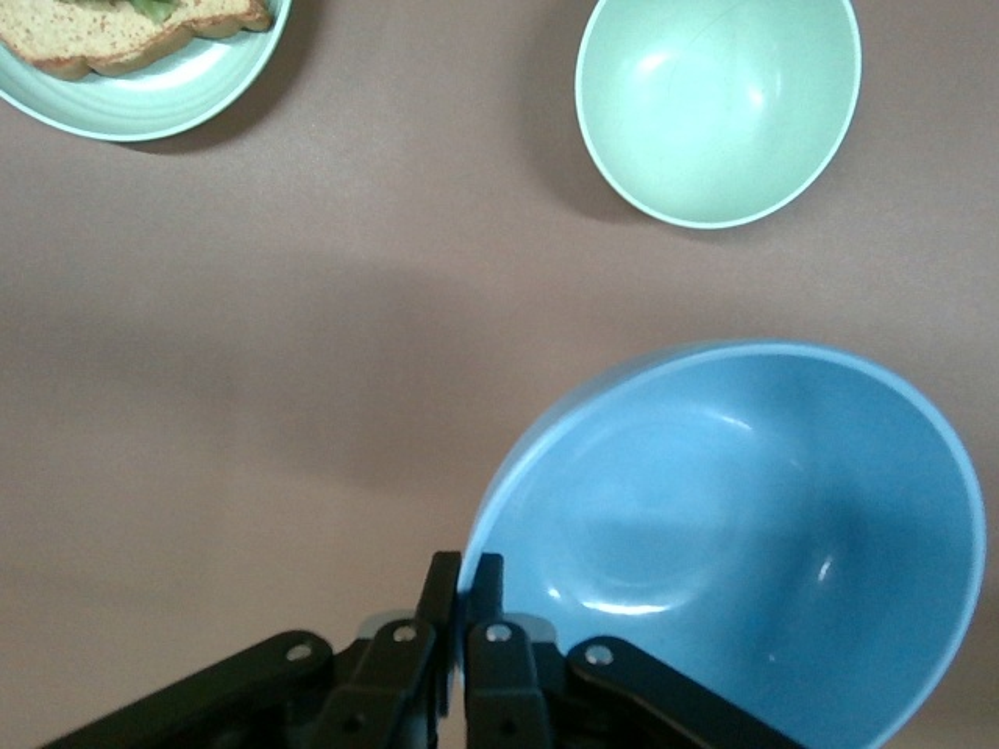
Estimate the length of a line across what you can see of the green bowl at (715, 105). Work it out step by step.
Physical size ≈ 13.2 cm
Edge pixels: (578, 114), (853, 114)
Apparent size = 853 − 578 = 275 px
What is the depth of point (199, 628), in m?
0.423
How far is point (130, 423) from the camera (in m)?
0.387
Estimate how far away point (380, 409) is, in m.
0.383
